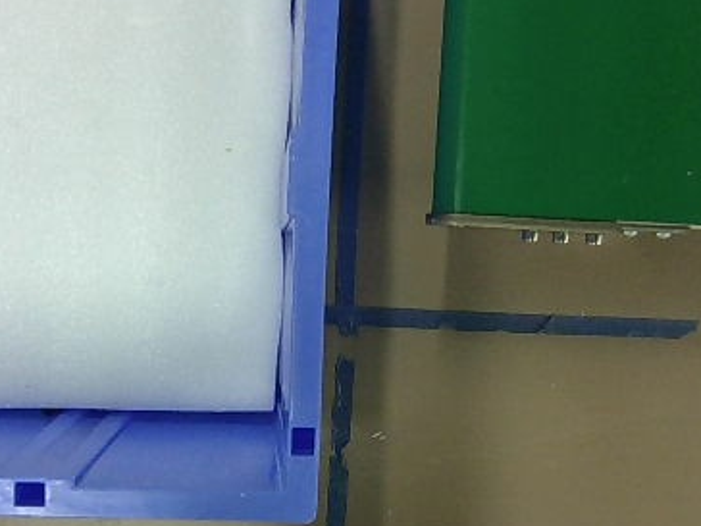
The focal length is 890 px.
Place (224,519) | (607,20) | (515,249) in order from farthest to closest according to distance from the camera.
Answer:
(515,249), (607,20), (224,519)

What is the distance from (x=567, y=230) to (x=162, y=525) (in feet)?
0.807

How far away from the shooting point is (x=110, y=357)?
413 millimetres

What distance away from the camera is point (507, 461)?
0.457 meters

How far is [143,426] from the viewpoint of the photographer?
1.324 feet

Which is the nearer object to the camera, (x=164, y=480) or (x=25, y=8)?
(x=164, y=480)

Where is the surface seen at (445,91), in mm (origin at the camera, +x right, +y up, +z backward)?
(42, 75, -402)

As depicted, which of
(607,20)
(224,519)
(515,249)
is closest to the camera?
(224,519)

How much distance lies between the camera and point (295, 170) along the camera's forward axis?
326 millimetres

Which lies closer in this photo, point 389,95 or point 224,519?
point 224,519

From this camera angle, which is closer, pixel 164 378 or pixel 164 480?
pixel 164 480

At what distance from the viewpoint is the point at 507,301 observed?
0.456 m

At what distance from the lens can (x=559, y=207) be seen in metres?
0.396

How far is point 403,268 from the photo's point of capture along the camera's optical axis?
1.483ft

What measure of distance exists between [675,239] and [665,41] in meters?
0.109

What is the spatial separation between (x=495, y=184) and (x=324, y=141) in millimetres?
101

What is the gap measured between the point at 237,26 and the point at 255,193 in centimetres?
7.7

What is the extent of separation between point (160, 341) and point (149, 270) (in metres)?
0.034

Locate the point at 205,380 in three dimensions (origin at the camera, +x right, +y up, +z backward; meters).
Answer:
(-0.069, -0.055, -0.416)

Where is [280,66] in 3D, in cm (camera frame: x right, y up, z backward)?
(-3.3, 9.1, -42.1)

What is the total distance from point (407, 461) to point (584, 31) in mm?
221

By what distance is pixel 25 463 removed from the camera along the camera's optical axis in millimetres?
334

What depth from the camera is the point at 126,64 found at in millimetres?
415
